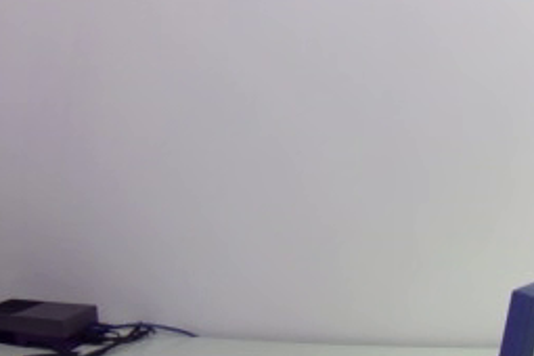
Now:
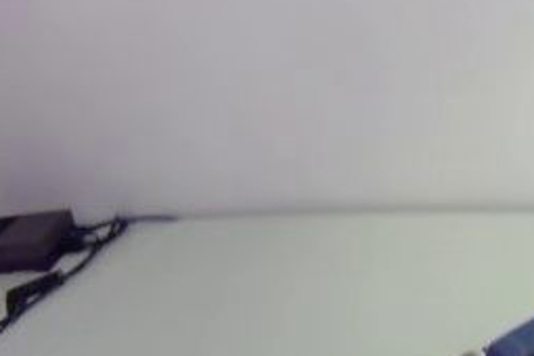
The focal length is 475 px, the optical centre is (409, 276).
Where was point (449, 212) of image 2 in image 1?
[458, 344]
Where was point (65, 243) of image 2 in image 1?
[87, 334]
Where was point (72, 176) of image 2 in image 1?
[103, 276]
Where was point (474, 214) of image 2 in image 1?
[481, 346]
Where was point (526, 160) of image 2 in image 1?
hidden
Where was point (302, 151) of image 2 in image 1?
[324, 280]
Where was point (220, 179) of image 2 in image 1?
[245, 299]
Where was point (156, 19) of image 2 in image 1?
[205, 142]
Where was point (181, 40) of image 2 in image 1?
[225, 164]
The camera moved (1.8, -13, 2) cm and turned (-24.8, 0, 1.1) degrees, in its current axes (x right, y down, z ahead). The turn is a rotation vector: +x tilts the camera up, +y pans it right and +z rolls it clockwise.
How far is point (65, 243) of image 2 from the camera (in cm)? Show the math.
Match in image 1: (87, 334)
Lens distortion: too large to triangulate
Depth by eye ~ 64.4 cm
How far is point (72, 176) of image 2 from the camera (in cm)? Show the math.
Match in image 1: (103, 276)
Lens distortion: too large to triangulate
Depth by eye ~ 66.6 cm
